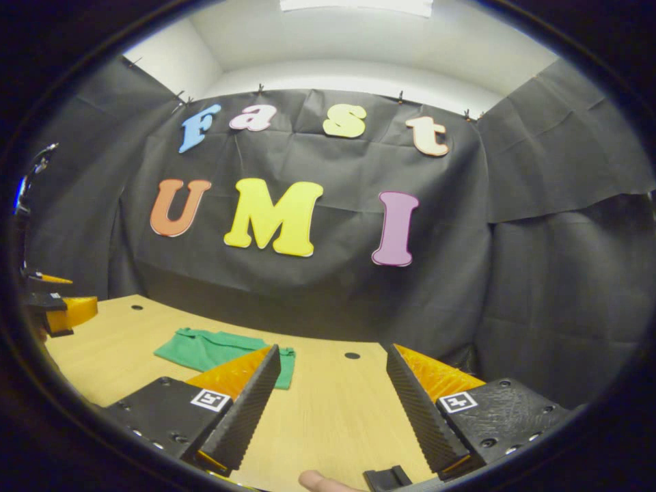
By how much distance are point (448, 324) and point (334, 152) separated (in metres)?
0.923

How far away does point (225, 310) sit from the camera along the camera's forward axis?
76.4 cm

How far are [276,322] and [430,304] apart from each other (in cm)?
59.7

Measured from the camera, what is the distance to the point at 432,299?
739 millimetres

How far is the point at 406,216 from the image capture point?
2.499ft

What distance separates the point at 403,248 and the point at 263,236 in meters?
0.518

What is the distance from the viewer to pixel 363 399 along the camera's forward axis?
39.4cm

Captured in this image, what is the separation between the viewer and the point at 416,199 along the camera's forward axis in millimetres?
777

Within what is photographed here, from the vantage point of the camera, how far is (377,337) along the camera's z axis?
2.609 ft

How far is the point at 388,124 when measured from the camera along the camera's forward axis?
0.883 metres

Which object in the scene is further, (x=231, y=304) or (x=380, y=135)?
(x=380, y=135)

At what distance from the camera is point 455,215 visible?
77.3cm

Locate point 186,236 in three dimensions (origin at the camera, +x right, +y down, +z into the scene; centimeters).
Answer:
(-59.5, -5.1, 78.3)

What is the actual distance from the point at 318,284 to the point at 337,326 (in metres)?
0.205

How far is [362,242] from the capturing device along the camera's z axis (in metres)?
0.771

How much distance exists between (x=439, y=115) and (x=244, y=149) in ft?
3.323

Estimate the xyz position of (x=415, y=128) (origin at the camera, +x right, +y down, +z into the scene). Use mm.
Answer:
(416, -650, 856)

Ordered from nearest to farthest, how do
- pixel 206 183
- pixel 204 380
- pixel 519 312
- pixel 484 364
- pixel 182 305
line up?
pixel 204 380, pixel 519 312, pixel 484 364, pixel 182 305, pixel 206 183

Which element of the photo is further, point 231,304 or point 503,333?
point 231,304

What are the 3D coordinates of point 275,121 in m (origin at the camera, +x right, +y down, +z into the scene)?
(-0.267, -0.706, 0.904)

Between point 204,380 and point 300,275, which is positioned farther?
point 300,275

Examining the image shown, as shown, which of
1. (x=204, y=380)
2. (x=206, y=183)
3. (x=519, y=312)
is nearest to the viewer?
(x=204, y=380)

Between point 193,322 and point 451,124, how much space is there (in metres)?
1.587
